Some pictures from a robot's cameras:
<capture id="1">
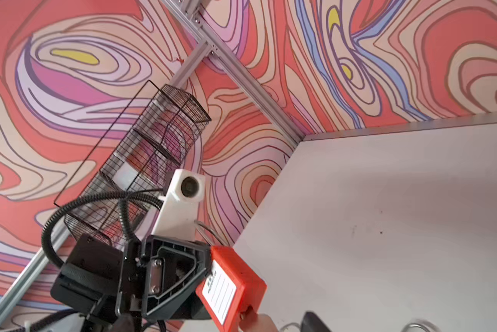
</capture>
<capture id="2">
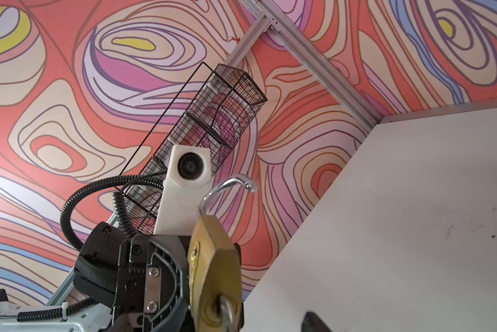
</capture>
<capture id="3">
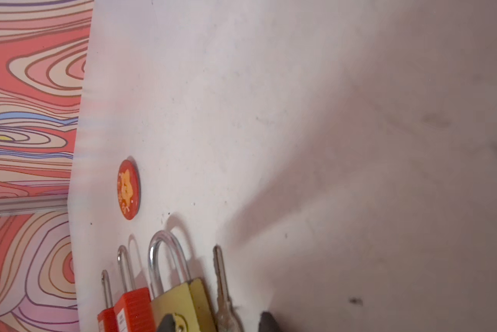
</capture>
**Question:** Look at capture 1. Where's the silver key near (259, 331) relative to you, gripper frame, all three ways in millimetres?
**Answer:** 29 millimeters to the right, 54 millimeters down, 35 millimeters forward

